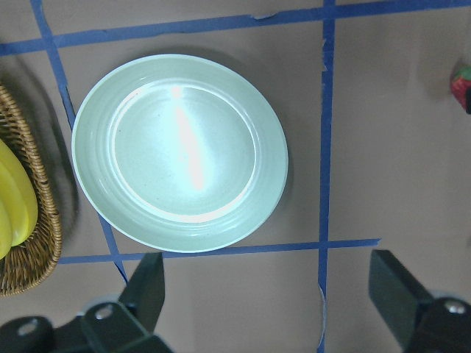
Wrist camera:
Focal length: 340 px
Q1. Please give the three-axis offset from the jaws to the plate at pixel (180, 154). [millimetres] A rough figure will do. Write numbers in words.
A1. Left seventy-four millimetres, up twenty-three millimetres and forward one hundred seventy-nine millimetres

